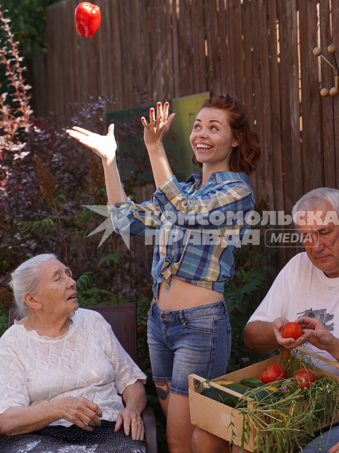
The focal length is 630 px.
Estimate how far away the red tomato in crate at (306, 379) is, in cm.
237.9
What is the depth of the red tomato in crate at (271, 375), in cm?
249.0
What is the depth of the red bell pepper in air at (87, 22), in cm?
336.7
